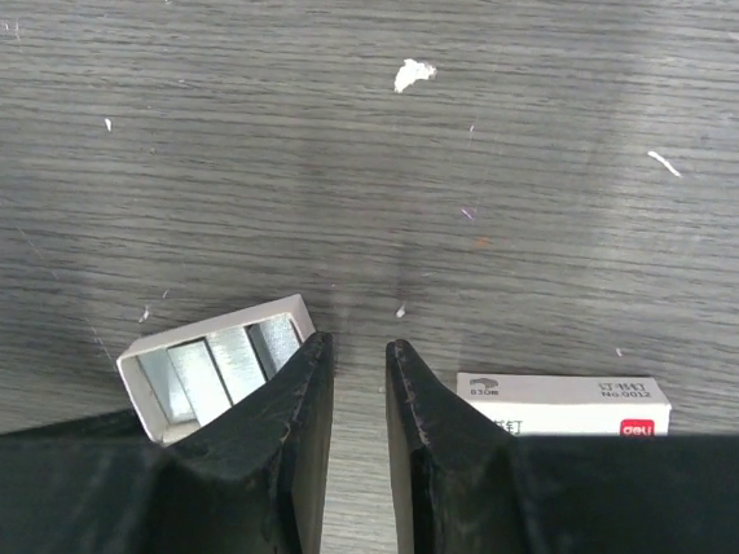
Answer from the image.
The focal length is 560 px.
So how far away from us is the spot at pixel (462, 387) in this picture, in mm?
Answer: 153 millimeters
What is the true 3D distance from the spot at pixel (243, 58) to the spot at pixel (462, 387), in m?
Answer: 0.103 meters
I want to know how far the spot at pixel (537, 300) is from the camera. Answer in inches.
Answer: 5.9 inches
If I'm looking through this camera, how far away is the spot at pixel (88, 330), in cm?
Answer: 17.4 centimeters
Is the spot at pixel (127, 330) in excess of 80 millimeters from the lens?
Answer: yep
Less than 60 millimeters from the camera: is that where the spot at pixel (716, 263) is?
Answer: nope
